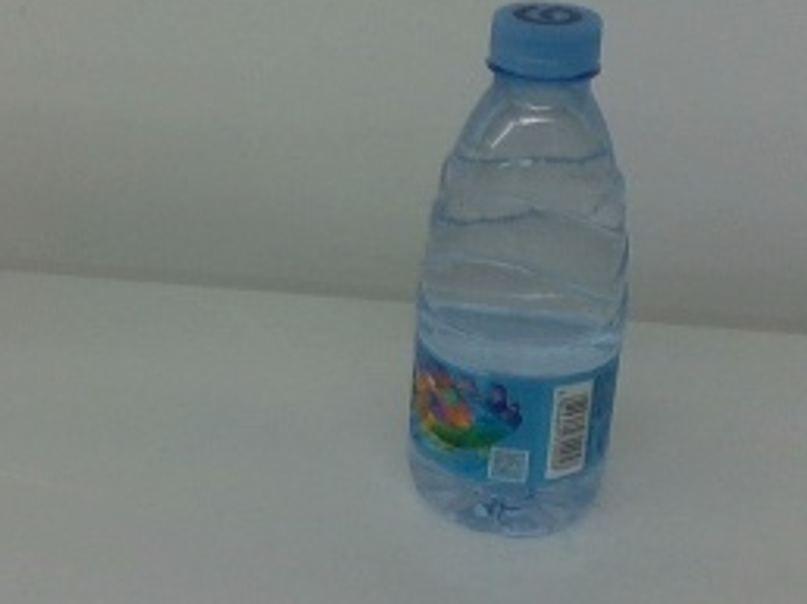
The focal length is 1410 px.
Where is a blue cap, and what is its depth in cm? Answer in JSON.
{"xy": [545, 42], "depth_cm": 42.5}
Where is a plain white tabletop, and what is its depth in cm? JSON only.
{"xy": [120, 552], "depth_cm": 45.0}
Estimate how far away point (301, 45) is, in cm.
64.0
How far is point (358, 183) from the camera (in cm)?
66.7
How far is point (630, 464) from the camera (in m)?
0.516
